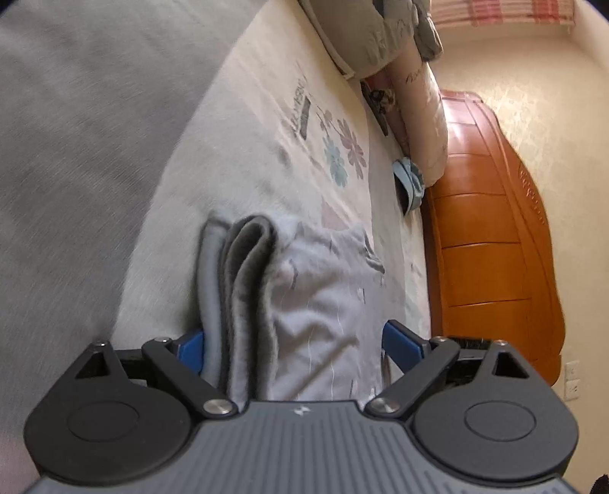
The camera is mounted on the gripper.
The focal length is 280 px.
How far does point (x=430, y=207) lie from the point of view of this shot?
About 119.2 cm

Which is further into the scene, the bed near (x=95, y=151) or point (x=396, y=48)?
Point (x=396, y=48)

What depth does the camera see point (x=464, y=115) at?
About 136.4 cm

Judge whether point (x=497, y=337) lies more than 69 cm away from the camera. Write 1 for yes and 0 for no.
1

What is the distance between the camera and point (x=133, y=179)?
About 10.8 cm

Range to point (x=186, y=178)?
About 13.6 cm

